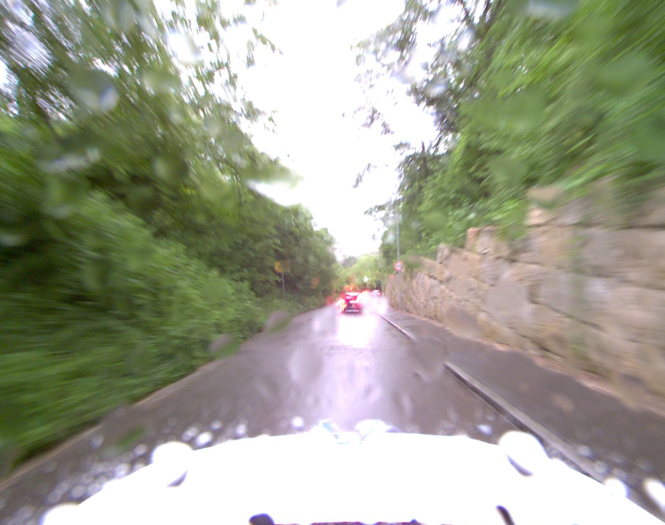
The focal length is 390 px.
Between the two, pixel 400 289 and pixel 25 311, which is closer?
pixel 25 311

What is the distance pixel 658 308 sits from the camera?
4.29 metres

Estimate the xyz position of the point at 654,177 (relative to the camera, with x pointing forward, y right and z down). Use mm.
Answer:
(4584, 3841, -988)

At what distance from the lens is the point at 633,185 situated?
16.0 ft

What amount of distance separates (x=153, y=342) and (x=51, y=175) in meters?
2.99

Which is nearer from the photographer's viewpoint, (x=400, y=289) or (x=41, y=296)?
(x=41, y=296)

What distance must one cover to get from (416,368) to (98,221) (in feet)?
25.5

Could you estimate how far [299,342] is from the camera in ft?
36.5

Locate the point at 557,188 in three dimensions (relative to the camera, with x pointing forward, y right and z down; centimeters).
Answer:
(599, 350, -113)

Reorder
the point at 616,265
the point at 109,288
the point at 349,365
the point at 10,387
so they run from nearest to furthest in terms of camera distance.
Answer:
1. the point at 10,387
2. the point at 616,265
3. the point at 109,288
4. the point at 349,365

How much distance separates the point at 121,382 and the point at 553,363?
21.1 ft

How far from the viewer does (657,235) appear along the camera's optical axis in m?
4.45

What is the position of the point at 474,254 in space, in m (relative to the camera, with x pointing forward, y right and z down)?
(10.81, 3.98, -0.20)

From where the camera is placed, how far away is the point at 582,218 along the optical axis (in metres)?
5.94

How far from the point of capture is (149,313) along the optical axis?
7.74 metres

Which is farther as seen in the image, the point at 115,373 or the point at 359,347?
the point at 359,347

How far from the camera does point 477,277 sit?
1060 cm

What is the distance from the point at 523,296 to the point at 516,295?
11.1 inches

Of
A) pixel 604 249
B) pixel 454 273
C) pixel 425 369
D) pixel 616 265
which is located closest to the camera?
pixel 616 265

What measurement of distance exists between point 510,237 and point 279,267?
53.8 feet

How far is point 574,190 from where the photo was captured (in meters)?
6.04

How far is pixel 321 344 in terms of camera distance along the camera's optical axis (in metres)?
10.7

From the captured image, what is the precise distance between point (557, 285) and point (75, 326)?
8.13m
